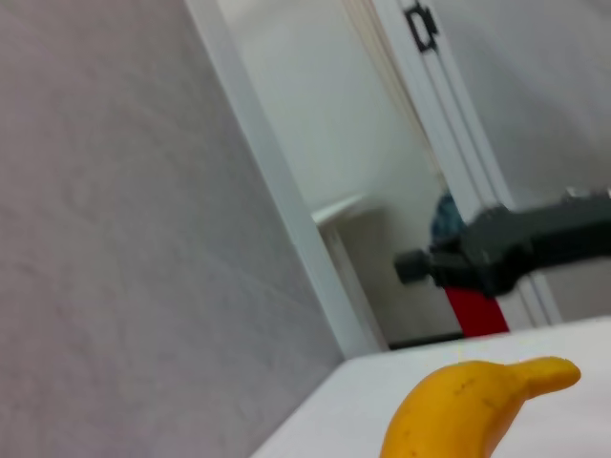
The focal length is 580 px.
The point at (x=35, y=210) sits 60 centimetres from the camera.
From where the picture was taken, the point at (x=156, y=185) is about 73 centimetres away.
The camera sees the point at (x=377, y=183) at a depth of 267 centimetres.
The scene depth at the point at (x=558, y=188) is 161 centimetres.
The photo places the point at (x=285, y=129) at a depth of 282 centimetres.
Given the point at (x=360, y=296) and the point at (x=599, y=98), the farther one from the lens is the point at (x=360, y=296).
